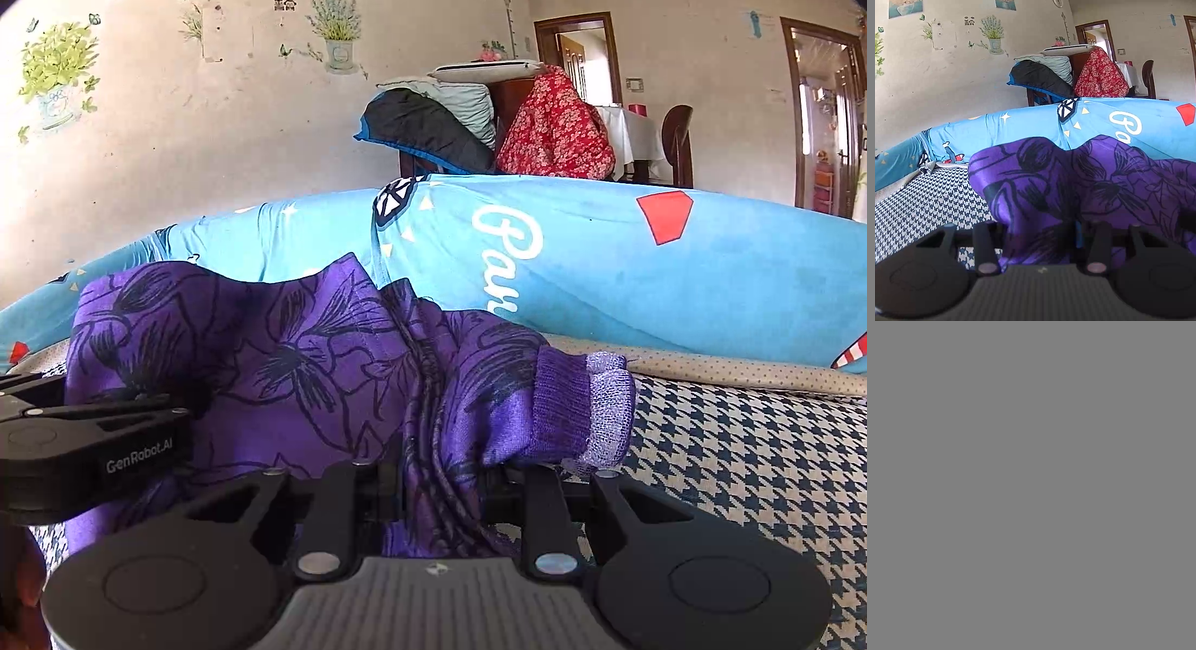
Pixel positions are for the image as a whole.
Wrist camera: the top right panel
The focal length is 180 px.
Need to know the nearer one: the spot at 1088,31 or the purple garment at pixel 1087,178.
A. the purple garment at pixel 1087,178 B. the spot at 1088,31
A. the purple garment at pixel 1087,178
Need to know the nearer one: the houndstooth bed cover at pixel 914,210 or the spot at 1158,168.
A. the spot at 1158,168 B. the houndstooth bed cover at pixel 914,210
A. the spot at 1158,168
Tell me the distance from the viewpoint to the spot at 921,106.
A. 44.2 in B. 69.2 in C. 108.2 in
A. 44.2 in
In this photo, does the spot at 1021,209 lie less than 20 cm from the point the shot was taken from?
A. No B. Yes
B. Yes
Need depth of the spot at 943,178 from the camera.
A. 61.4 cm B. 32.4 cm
A. 61.4 cm
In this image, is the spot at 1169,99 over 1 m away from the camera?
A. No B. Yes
B. Yes
